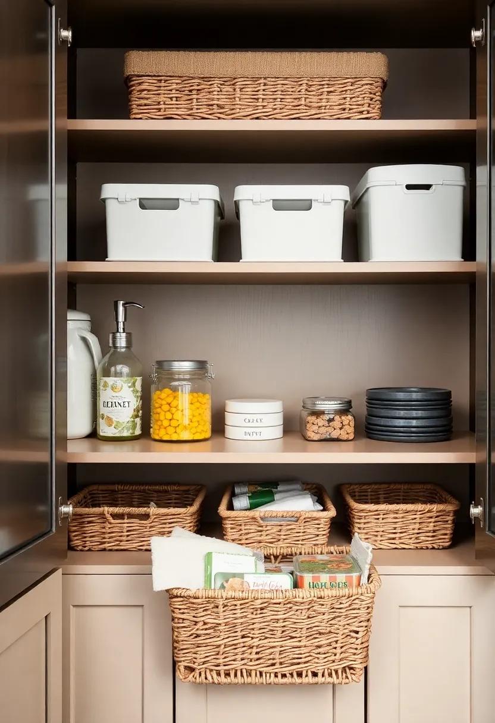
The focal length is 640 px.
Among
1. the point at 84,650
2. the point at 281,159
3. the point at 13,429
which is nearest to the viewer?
the point at 13,429

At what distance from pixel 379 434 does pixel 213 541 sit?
0.52 meters

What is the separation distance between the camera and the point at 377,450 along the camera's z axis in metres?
1.48

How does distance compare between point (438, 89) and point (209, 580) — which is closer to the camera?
point (209, 580)

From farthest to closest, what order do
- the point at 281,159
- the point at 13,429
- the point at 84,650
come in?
the point at 281,159
the point at 84,650
the point at 13,429

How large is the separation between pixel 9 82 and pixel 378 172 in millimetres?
819

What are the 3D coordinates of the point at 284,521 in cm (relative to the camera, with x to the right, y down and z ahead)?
(9, 37, 148)

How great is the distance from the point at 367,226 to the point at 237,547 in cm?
81

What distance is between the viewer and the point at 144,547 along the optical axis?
1.51m

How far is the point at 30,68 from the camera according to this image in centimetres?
116

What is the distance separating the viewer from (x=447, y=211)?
1.49 m

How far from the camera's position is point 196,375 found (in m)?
1.59

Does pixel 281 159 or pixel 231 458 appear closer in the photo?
pixel 231 458

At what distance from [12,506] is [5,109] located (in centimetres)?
66

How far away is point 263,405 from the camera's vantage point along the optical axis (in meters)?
1.58

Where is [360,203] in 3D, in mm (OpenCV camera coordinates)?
(287, -403, 1631)

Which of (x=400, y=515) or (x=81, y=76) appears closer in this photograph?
(x=400, y=515)

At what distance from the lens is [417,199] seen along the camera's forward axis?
148cm

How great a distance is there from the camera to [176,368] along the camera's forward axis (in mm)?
1552

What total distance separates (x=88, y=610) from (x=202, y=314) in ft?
2.70

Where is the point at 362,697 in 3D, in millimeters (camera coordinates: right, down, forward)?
(248, 724, 1379)

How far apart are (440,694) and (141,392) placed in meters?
0.99

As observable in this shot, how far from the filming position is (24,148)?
1126mm
